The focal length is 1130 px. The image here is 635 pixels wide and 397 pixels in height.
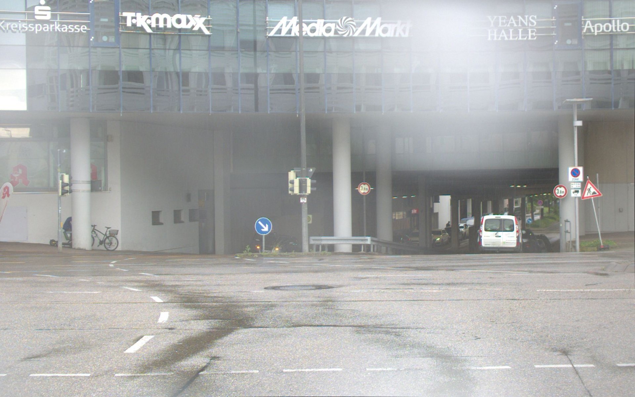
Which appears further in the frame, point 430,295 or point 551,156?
point 551,156

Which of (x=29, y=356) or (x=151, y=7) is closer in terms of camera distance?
(x=29, y=356)

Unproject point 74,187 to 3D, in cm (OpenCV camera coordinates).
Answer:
(-942, -27, 4434)

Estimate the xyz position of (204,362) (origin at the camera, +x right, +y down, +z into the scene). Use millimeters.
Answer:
(-1005, 1521, 10313)

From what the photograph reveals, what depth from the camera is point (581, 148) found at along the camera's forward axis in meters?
50.2

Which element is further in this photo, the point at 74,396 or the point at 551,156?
the point at 551,156

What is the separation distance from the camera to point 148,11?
146ft

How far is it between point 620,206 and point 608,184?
34.1ft

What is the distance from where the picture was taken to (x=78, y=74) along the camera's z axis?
144 ft

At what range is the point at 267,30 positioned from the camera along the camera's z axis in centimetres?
4643

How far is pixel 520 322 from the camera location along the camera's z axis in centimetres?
1347

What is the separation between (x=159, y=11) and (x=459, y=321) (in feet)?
110

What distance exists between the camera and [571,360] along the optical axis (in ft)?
32.9

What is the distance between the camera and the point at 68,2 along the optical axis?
43839 millimetres

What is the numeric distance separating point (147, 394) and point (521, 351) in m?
3.85

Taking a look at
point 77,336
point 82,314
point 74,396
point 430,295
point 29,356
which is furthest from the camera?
point 430,295

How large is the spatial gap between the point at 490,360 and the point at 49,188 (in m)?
40.6

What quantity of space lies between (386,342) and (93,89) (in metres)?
34.2

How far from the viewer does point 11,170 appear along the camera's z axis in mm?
48330

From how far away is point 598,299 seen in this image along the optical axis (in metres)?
16.7

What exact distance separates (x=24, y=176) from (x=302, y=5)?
45.5 feet

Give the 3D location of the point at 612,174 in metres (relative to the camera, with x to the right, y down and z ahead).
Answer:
(14.41, -0.97, 54.96)

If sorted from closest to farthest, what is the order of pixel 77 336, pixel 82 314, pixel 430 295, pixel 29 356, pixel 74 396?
1. pixel 74 396
2. pixel 29 356
3. pixel 77 336
4. pixel 82 314
5. pixel 430 295
